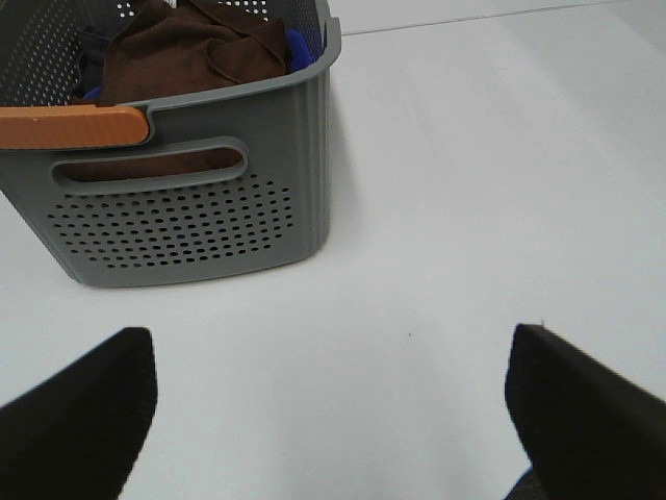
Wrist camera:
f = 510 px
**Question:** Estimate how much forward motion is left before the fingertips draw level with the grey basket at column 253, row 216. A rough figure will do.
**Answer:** roughly 26 centimetres

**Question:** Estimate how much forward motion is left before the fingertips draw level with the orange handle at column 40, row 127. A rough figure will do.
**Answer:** roughly 19 centimetres

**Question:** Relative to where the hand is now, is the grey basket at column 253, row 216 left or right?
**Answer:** left

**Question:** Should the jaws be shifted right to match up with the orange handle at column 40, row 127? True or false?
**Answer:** false

